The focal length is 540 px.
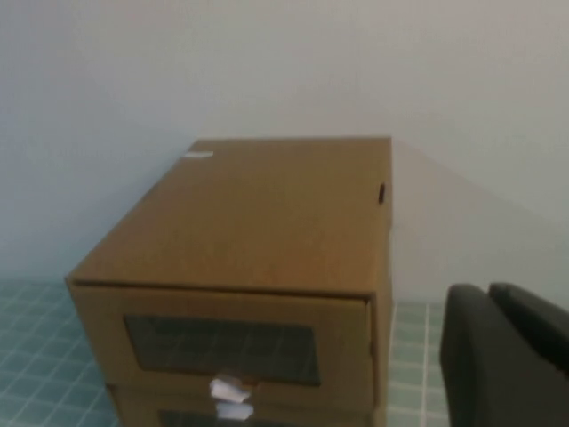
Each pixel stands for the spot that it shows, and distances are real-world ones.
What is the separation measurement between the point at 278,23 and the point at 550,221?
0.446 metres

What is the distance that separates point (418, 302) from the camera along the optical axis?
2.796 feet

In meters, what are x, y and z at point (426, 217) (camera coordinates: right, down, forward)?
(0.213, -0.003, 0.772)

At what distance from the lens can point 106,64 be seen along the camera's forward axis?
0.760 meters

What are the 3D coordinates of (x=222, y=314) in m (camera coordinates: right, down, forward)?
(-0.047, 0.081, 0.459)

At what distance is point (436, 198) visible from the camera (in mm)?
753

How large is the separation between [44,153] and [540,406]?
2.950 ft

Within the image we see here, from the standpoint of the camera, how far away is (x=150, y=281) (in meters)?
0.462

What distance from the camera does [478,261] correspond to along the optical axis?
79.1 centimetres

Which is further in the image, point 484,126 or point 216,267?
point 484,126

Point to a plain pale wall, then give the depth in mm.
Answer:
(284, 63), 702 mm

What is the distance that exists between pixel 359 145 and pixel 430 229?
0.597ft

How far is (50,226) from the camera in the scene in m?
0.934

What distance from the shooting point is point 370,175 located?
0.608 metres

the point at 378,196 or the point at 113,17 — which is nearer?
the point at 378,196

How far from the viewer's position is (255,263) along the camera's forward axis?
469 mm

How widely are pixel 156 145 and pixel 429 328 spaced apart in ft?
1.604
